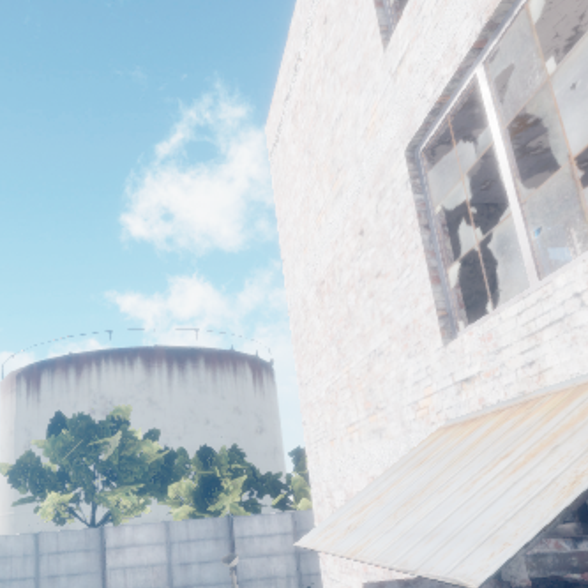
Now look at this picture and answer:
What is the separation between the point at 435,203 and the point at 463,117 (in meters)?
1.13

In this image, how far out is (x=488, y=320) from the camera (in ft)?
16.6

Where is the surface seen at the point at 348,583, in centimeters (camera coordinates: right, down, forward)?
(83, 459, 874)

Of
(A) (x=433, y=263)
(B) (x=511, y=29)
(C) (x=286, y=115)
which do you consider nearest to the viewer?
(B) (x=511, y=29)

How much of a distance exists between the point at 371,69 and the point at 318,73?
90.7 inches

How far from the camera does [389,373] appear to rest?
23.1 ft

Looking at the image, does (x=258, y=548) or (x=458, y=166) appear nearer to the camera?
(x=458, y=166)

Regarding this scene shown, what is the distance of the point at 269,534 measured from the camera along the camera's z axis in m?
24.9

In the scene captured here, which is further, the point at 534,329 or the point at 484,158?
the point at 484,158

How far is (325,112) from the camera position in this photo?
362 inches

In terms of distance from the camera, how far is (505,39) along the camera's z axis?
5.12m

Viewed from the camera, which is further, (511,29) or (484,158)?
(484,158)

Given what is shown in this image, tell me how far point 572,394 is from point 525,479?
42.4 inches

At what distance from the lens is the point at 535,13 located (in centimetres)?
549

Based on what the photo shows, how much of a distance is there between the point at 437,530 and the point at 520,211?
2.83 m

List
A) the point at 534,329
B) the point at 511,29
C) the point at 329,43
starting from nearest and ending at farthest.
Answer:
the point at 534,329, the point at 511,29, the point at 329,43

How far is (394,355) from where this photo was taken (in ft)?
22.6

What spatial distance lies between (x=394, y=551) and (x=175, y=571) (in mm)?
24047

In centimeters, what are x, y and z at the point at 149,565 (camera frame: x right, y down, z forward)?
(-647, 1215, 2342)

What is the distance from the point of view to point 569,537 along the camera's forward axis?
4114mm

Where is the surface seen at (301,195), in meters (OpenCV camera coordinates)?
(0.04, -1.76, 10.76)

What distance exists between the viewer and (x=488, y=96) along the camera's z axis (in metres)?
5.25

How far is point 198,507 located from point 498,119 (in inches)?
1091
